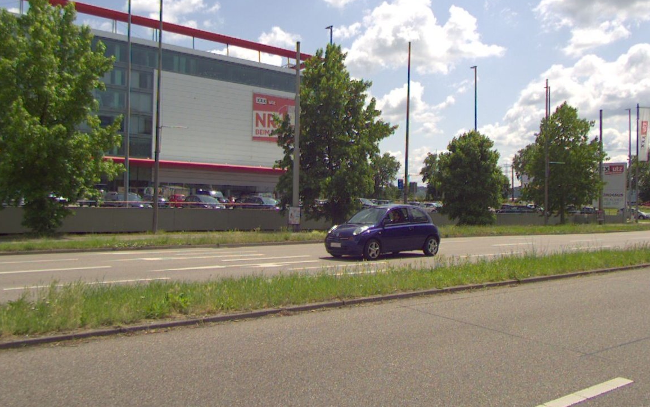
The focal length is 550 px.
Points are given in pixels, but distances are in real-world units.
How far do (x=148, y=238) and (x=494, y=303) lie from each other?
14.9m

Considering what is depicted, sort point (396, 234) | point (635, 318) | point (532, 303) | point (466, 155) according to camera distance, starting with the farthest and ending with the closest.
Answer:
point (466, 155)
point (396, 234)
point (532, 303)
point (635, 318)

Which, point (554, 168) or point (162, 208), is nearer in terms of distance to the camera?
point (162, 208)

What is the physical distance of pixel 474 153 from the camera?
3948cm

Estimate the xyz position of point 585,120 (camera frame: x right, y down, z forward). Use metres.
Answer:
(22.25, -6.81, 48.64)

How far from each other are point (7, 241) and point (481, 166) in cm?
3211

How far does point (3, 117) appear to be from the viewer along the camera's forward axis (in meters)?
20.9

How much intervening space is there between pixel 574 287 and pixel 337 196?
23856 millimetres

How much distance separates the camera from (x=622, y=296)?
8576 millimetres

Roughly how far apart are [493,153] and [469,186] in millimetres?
3409

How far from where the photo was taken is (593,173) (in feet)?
153

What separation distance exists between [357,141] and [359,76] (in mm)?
3777

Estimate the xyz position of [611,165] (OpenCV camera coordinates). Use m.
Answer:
(27.82, -3.55, 55.51)

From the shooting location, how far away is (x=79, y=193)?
23.2 metres

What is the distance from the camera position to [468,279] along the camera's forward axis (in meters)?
9.23

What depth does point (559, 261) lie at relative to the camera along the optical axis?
11.1m

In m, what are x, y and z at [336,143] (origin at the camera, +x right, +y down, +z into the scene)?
(0.63, -3.21, 31.08)

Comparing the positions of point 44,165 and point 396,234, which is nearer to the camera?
point 396,234

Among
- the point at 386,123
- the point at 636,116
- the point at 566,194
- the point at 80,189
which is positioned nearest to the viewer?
the point at 80,189

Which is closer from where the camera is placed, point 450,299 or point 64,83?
point 450,299

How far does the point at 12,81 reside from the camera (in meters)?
21.2

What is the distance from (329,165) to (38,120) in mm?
15982

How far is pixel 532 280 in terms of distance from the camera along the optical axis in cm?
982
